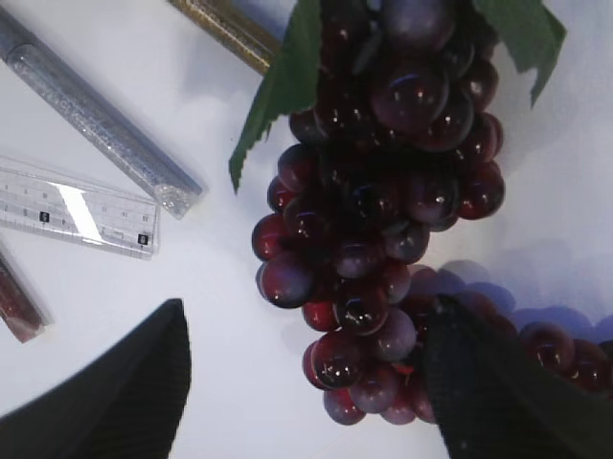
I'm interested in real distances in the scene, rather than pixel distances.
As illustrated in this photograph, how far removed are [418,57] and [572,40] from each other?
8.4cm

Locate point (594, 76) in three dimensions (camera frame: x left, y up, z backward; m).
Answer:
(-0.097, 0.046, -0.162)

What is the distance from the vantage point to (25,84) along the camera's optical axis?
0.21 metres

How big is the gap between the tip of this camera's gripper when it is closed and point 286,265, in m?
0.03

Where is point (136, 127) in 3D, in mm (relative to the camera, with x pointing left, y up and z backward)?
(76, 37, -210)

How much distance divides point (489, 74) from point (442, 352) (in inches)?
3.14

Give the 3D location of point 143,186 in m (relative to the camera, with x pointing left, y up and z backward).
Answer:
(0.072, 0.011, -0.207)

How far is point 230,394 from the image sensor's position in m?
0.25

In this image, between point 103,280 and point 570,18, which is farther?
point 103,280

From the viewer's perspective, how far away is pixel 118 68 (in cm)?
20.2

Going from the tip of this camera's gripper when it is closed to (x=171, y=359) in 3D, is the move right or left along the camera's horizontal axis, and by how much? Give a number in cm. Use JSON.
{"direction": "left", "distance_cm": 2.9}

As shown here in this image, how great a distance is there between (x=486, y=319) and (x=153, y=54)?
0.17 m

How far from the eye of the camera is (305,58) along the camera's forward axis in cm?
11.5

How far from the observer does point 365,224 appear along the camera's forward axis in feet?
0.47

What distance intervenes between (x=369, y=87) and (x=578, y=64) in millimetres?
92

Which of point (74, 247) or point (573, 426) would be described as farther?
point (74, 247)

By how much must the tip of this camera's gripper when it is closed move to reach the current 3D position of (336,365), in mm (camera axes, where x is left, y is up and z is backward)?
(-10, -25, -34)

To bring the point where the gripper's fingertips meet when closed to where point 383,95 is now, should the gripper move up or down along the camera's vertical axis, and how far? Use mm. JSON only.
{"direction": "up", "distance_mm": 53}

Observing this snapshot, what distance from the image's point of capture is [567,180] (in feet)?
0.57

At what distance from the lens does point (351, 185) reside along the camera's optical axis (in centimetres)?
14.2

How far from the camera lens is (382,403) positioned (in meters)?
0.16

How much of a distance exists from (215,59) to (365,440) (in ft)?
0.63

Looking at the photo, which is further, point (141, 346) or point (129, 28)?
point (129, 28)

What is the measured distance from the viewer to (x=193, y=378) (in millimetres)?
248

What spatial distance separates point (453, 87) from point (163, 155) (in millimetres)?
135

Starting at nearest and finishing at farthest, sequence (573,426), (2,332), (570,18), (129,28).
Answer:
(573,426) < (570,18) < (129,28) < (2,332)

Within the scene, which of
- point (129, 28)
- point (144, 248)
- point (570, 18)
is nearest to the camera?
point (570, 18)
